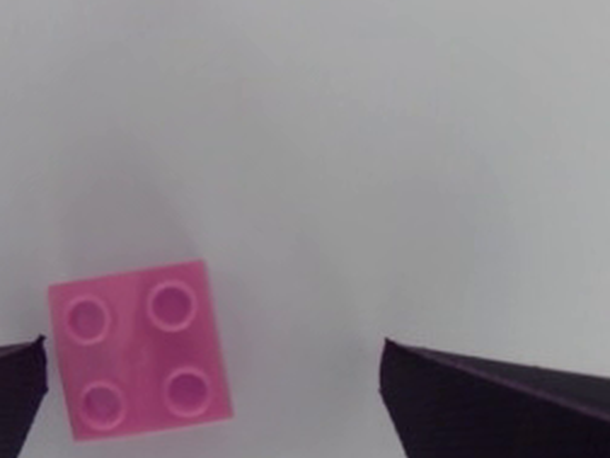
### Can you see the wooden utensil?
nope

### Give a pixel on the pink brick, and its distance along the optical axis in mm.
[148, 352], 99 mm

